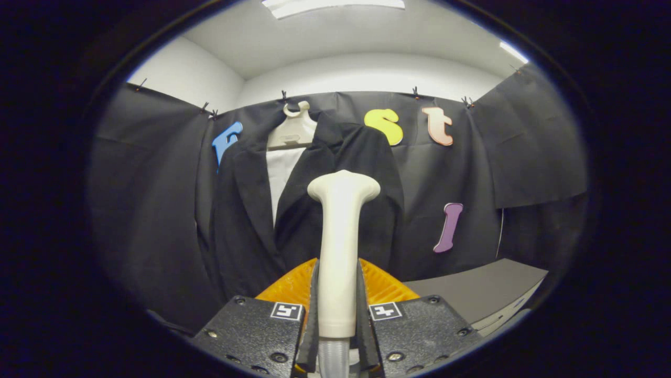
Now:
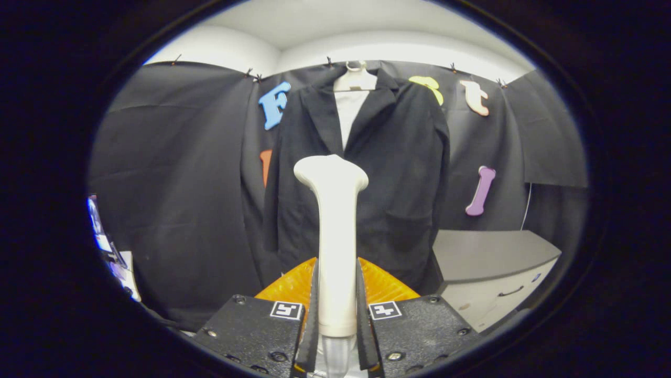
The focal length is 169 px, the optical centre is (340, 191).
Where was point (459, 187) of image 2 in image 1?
[424, 230]
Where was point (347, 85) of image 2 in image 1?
[283, 139]
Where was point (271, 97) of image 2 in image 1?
[223, 140]
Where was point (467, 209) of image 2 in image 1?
[435, 248]
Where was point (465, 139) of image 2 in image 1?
[428, 177]
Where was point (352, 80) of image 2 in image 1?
[289, 130]
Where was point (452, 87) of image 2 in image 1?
[413, 118]
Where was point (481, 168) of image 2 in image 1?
[446, 205]
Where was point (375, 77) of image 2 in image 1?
[315, 125]
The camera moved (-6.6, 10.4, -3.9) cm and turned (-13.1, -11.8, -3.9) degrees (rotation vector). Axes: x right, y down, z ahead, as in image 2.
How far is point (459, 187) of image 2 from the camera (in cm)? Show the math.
Match in image 1: (424, 230)
Lens distortion: too large to triangulate
Estimated depth ≈ 69.6 cm
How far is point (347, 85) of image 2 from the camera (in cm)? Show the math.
Match in image 1: (283, 139)
Lens distortion: too large to triangulate
Estimated depth ≈ 35.2 cm
